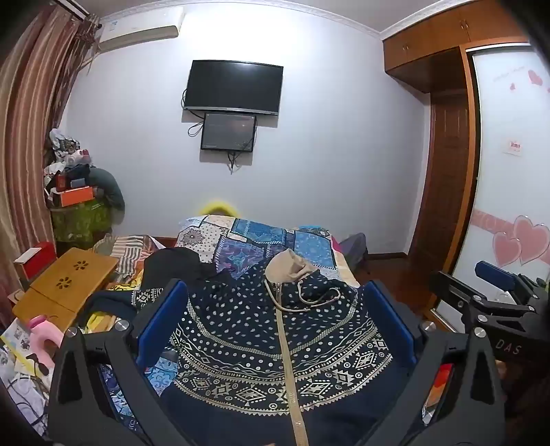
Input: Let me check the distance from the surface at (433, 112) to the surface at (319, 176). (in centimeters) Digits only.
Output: 162.0
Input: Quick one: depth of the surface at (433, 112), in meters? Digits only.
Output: 1.593
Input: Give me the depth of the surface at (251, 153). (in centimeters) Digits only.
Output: 156.2
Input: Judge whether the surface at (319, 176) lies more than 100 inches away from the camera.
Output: no
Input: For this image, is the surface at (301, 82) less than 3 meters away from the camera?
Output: yes
